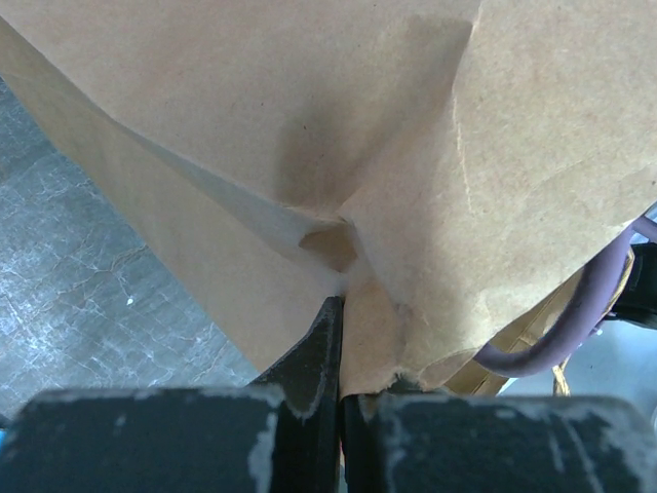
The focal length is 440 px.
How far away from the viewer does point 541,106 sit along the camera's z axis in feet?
0.276

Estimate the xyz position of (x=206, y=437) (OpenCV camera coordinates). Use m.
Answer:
(-0.009, 0.014, 0.032)

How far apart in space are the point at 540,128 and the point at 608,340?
671 mm

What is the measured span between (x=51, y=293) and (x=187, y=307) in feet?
0.289

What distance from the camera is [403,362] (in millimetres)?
89

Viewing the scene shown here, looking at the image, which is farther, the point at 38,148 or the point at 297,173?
the point at 38,148

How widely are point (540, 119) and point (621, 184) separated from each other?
0.020m

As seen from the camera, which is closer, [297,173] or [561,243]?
[561,243]

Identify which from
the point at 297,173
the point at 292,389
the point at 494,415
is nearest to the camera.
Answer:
the point at 494,415

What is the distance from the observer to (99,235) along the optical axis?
0.308 meters

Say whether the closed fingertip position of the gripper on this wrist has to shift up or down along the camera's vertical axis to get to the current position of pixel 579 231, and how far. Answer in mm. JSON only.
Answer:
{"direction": "up", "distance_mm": 22}

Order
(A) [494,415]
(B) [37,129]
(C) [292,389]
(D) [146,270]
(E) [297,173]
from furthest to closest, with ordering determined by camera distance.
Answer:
(D) [146,270]
(B) [37,129]
(E) [297,173]
(C) [292,389]
(A) [494,415]

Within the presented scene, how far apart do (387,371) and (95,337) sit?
290mm

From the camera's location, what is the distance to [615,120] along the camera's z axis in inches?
3.23

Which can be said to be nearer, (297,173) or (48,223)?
(297,173)

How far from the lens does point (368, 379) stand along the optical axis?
0.081 metres

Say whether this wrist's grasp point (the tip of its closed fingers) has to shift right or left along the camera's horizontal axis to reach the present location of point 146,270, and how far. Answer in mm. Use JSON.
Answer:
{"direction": "left", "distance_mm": 136}

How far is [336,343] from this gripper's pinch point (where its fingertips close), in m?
0.048

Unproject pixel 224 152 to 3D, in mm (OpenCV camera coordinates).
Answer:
(-31, -28, 136)

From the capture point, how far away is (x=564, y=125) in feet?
0.274

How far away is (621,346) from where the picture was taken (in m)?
0.644

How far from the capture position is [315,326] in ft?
0.373

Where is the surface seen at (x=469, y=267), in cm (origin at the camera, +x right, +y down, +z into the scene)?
(2.7, 0.4, 8.4)

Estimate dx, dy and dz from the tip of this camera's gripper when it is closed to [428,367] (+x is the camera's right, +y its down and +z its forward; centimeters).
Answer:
(1.5, 0.5, -6.0)

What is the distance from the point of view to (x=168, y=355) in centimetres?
33.9
